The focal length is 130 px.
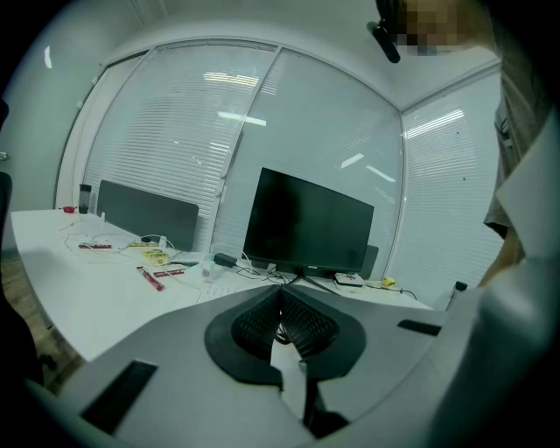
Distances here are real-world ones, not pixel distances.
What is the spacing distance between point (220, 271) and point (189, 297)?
18.9 centimetres

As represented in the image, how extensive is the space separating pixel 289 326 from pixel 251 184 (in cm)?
63.5

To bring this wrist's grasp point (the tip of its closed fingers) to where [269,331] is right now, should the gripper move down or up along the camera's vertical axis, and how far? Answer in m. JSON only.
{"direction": "down", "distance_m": 0.027}

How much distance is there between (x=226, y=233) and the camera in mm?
636

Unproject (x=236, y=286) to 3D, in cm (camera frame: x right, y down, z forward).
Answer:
(-15.7, 23.9, 45.2)

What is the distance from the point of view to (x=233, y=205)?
0.63m

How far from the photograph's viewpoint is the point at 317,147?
2.267 feet

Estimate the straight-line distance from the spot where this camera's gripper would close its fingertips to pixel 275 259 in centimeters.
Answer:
42.1

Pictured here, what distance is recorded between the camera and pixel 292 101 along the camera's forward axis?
0.64m

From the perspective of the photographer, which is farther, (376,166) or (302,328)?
(376,166)

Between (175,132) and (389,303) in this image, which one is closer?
(389,303)

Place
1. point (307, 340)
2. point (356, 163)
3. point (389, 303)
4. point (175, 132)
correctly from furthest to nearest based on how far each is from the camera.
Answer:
point (356, 163)
point (175, 132)
point (389, 303)
point (307, 340)

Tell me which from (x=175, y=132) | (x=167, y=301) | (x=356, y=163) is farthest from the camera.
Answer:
(x=356, y=163)

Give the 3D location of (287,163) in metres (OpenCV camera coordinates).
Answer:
(0.045, -0.316, 0.667)

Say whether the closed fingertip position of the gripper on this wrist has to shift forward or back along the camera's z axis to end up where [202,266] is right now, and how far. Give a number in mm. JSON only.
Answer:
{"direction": "forward", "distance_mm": 294}

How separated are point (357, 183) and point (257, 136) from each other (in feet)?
2.17

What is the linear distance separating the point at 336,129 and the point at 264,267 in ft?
3.08

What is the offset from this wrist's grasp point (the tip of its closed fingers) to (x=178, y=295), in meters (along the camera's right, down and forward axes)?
(-0.300, 0.160, 0.194)

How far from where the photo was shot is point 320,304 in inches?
2.74

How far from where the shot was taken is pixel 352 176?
745mm

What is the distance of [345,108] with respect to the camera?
71.0 centimetres

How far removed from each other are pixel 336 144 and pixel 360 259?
68.8 cm

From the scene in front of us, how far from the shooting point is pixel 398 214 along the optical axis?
852 mm

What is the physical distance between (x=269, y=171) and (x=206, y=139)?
1.393ft

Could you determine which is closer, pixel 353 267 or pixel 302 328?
pixel 302 328

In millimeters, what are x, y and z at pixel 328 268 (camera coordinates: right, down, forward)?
(232, 214, 579)

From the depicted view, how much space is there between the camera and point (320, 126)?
2.251 ft
